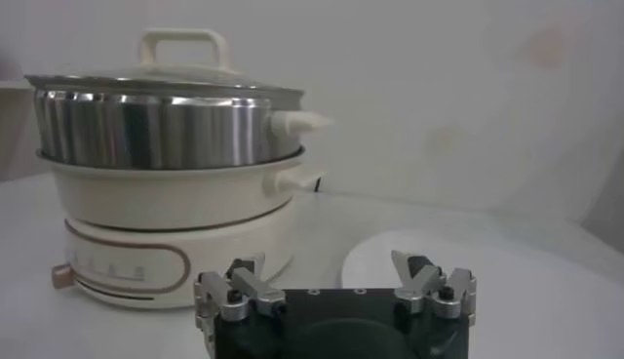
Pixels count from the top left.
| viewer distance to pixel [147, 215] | 276 mm |
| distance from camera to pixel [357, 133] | 636 mm |
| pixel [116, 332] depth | 293 mm |
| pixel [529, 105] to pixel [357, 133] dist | 308 mm |
